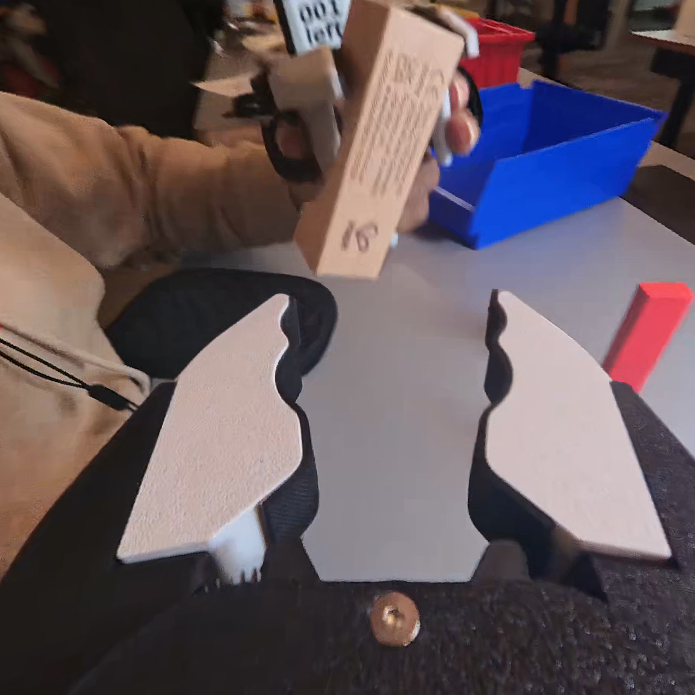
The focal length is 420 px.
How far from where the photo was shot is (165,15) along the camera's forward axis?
3.356 feet

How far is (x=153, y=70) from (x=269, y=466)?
1207 millimetres

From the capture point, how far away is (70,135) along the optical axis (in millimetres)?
345

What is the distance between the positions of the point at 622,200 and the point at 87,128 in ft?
1.936

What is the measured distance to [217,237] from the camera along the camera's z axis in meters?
0.404

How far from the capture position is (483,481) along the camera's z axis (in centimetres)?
7.1

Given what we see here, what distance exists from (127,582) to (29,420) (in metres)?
0.209

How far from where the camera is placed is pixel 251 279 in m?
0.401

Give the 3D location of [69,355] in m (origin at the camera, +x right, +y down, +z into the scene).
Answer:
(-0.153, 0.003, 0.259)

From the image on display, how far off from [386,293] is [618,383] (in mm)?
325

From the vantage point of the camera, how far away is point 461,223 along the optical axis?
43.3 centimetres

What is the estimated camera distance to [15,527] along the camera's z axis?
20.2cm

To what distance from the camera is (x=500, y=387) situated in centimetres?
9.3

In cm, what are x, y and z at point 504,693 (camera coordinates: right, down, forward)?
(1.7, 3.6, 4.4)

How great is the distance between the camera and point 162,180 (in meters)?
0.381

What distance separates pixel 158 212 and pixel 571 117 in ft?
1.790

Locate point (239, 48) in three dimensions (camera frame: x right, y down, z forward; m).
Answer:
(-0.305, -0.877, 1.225)
